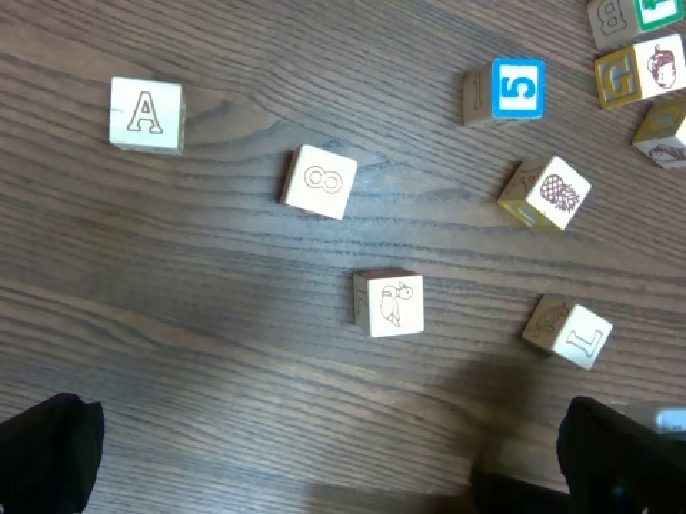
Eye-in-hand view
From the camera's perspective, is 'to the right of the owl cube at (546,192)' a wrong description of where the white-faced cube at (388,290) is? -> yes
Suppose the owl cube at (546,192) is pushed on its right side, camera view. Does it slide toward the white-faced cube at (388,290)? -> yes
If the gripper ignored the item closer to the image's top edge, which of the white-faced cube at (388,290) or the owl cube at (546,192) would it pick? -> the white-faced cube
